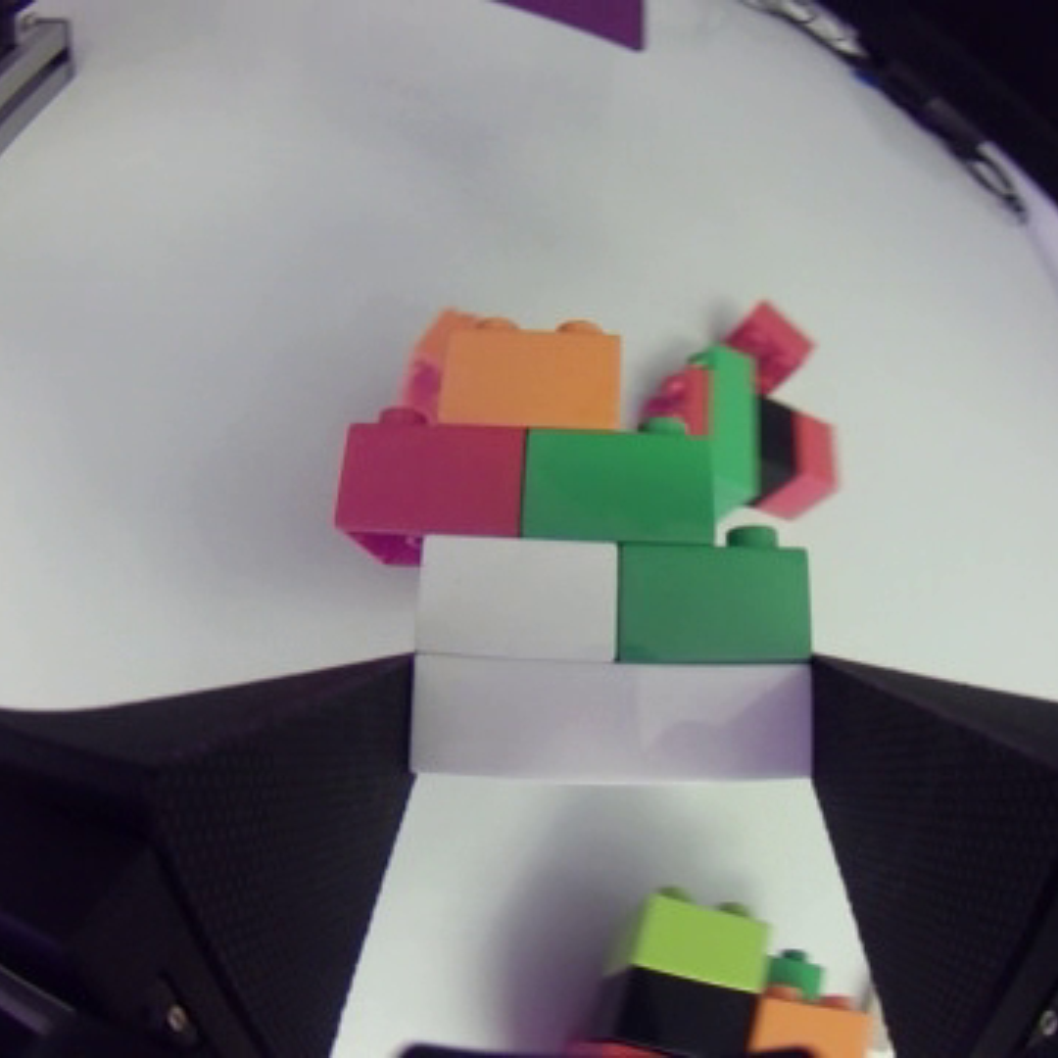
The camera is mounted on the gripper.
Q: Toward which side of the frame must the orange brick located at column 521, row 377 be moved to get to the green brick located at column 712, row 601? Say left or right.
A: right
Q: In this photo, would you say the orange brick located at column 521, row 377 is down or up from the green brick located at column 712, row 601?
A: up
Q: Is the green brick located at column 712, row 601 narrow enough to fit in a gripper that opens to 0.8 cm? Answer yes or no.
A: no
